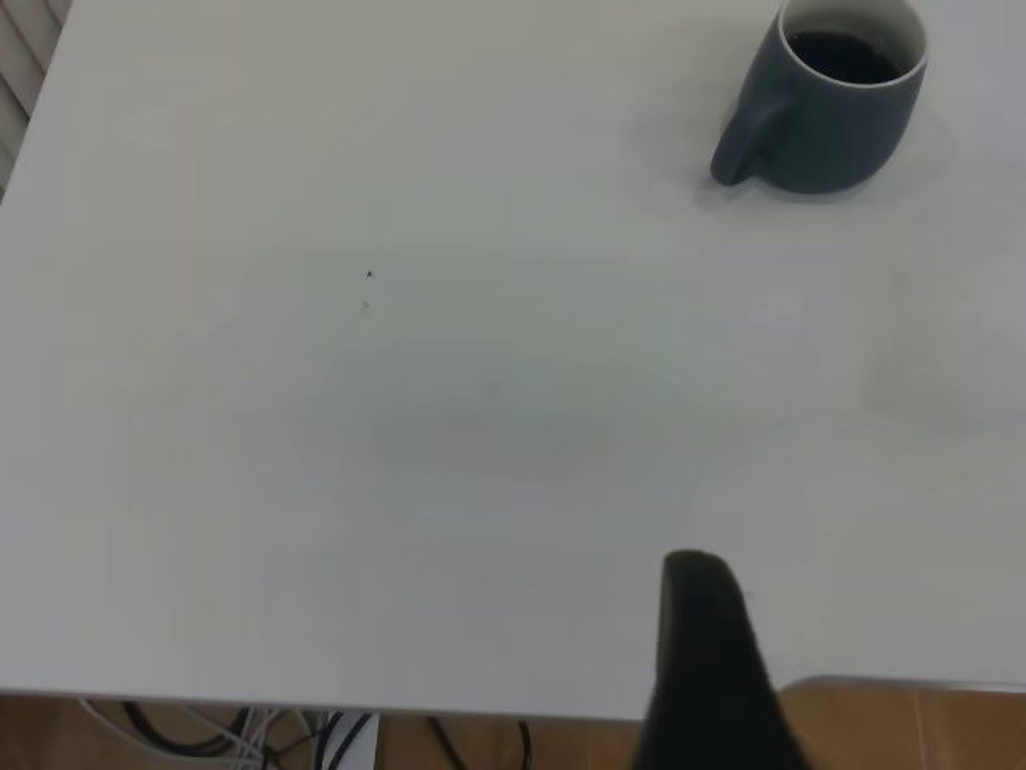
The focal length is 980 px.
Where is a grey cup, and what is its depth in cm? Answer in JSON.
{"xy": [826, 97], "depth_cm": 50.5}
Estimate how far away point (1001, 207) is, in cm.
57.6
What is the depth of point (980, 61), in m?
0.624
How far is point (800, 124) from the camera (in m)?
0.526
